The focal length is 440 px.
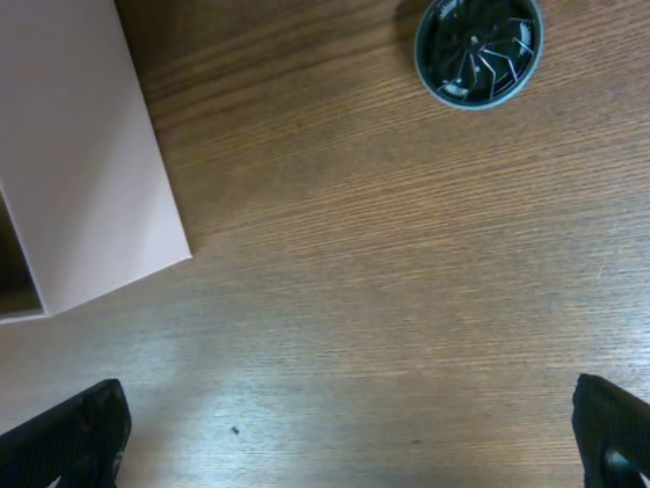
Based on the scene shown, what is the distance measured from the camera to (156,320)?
324mm

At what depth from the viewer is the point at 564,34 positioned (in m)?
0.190

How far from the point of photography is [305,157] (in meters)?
0.250

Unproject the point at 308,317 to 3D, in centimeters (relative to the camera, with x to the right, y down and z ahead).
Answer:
(-1.0, 4.6, 27.6)

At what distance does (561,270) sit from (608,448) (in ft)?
0.503

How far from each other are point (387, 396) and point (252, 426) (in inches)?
4.28

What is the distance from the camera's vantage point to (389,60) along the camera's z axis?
8.65 inches

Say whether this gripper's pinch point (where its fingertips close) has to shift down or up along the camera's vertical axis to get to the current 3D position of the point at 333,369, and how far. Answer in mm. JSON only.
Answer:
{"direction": "down", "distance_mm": 45}

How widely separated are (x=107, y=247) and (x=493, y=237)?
0.637ft

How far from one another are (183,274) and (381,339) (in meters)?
0.142

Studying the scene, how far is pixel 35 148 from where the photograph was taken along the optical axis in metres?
0.191

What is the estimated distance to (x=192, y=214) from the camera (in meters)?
0.288

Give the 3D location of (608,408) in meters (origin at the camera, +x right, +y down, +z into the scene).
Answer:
(0.052, 0.030, 0.078)

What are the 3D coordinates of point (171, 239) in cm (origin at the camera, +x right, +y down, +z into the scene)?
(-9.7, -0.3, 28.0)

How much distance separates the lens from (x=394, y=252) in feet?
0.802

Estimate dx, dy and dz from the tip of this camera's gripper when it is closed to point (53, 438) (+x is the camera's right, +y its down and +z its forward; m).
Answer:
(-0.049, -0.002, -0.019)

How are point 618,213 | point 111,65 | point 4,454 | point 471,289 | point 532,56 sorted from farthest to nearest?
point 111,65
point 471,289
point 618,213
point 532,56
point 4,454

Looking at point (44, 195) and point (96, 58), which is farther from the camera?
point (96, 58)

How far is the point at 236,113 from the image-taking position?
259 millimetres

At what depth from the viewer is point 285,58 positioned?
23.9cm

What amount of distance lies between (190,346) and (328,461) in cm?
12.6

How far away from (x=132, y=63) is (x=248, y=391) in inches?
8.96

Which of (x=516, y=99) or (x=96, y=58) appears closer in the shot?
(x=516, y=99)

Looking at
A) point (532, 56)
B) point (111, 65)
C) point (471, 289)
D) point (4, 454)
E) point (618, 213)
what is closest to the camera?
point (4, 454)

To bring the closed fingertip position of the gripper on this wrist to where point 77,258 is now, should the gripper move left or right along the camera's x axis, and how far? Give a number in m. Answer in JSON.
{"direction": "left", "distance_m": 0.113}

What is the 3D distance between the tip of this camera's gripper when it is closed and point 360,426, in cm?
20.5

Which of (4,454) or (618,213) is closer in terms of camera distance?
(4,454)
